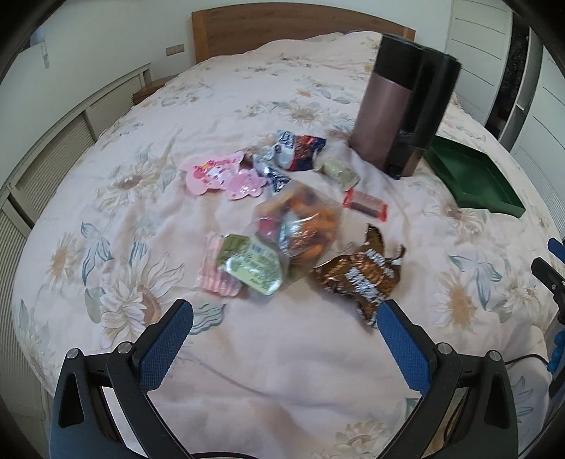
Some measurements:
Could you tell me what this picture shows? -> A gripper with blue pads reaches over a bed with a floral cover, where several colourful packets lie near a tall dark object and a tray.
How far is the brown packet at (360, 279) from where the picture was taken? -> About 190 mm
What's the range from the camera to the surface at (155, 212)? -> About 244 mm
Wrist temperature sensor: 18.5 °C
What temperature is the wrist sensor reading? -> 18.5 °C
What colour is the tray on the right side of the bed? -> The tray is dark green.
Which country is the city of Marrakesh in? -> Marrakesh is in Morocco.
